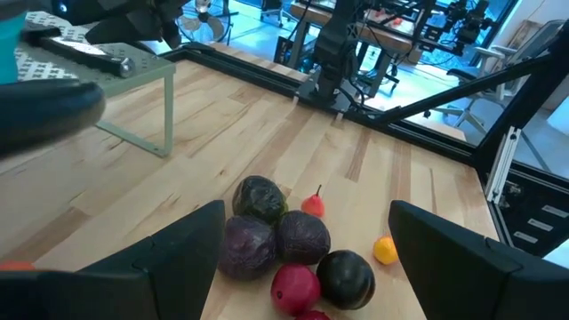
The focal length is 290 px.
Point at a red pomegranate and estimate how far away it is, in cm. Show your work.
Location: (295, 288)
Opposite edges: (271, 290), (319, 290)
Size in the image = 319 - 271 = 48 px
Physical size: about 4.5 cm
Depth = focal length * physical size / size in the image = 290 * 4.5 / 48 = 27.2 cm
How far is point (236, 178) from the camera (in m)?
0.425
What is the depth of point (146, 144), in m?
0.433
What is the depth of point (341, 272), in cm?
27.8
